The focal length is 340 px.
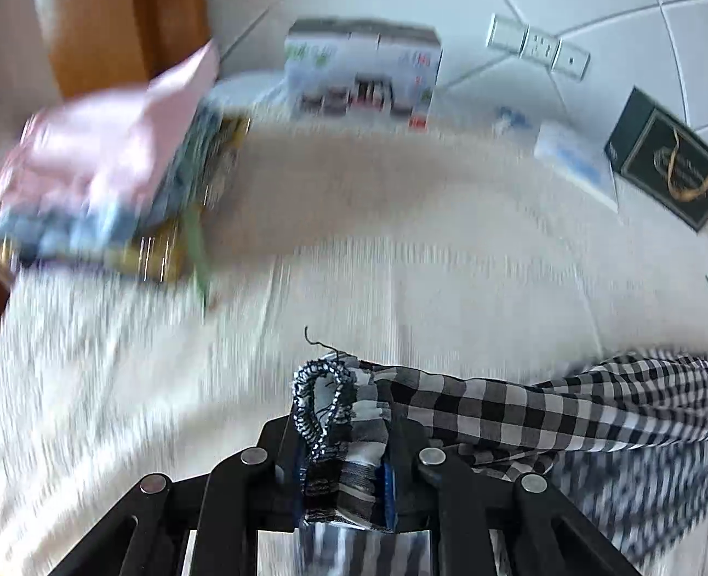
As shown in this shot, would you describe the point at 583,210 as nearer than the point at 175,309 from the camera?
No

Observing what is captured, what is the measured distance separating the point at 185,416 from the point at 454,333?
0.704ft

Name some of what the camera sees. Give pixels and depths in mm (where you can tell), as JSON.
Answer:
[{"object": "white packet", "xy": [573, 157], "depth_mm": 441}, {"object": "black-and-white checked garment", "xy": [529, 404], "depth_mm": 184}, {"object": "printed carton", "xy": [365, 69], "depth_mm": 353}, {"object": "cream cloth", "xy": [392, 261], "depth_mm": 294}, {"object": "dark gift box", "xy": [672, 157]}]

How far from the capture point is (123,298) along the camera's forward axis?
0.824ft

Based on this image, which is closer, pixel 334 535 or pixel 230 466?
pixel 230 466

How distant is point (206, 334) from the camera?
242 millimetres

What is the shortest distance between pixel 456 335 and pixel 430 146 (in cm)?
26.1

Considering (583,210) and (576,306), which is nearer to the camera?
(576,306)

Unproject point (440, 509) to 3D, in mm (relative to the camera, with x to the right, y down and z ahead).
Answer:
(18, 45, 57)

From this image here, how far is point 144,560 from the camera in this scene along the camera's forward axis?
38mm

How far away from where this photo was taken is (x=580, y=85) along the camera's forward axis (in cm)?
53.3

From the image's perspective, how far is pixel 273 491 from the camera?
68 mm

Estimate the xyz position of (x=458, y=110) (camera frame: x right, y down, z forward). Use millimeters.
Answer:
(170, -287, 475)

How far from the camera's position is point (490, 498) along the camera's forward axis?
2.51 inches

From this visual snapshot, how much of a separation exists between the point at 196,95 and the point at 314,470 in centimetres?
29.5

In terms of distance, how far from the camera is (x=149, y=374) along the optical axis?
0.718ft

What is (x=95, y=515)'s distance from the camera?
14.9 centimetres

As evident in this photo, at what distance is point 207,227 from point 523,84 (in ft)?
2.286
